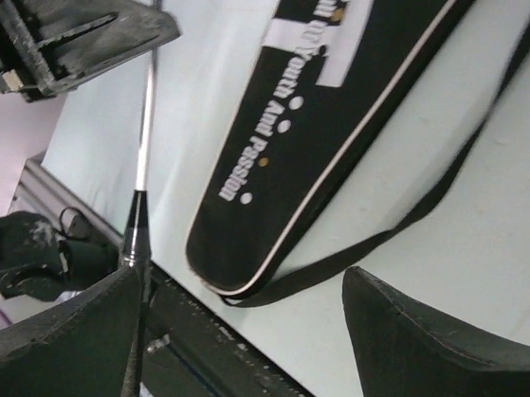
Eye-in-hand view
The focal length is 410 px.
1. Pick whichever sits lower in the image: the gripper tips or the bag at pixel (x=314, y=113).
the gripper tips
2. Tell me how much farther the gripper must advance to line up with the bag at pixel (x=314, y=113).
23 cm
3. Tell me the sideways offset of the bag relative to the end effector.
right 7 cm
